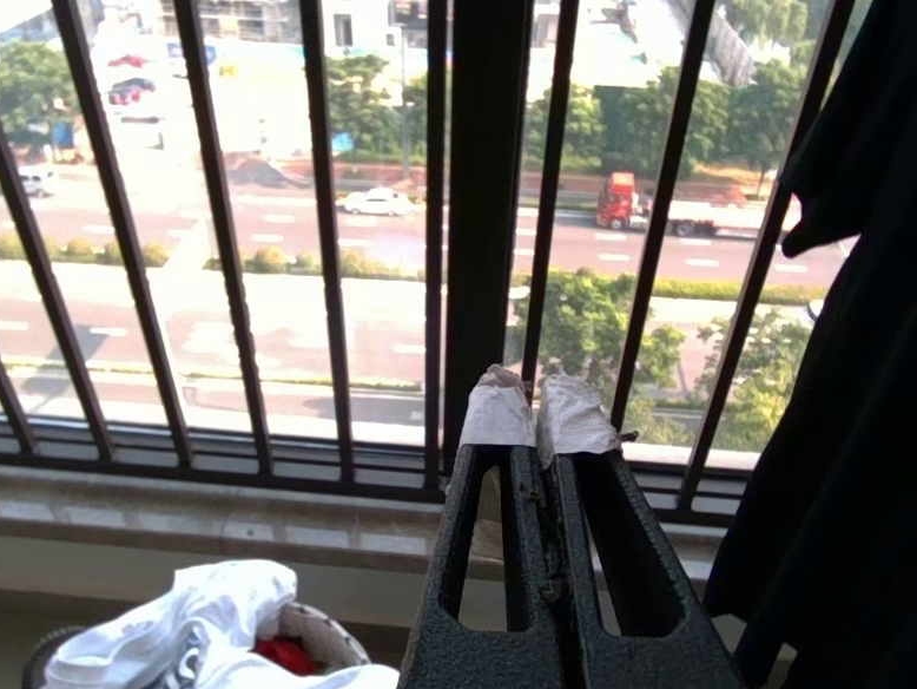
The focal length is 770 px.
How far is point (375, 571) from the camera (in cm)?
121.8
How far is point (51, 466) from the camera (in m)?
1.25
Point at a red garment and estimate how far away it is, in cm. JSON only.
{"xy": [288, 653], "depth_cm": 95.7}
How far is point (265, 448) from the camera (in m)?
1.21
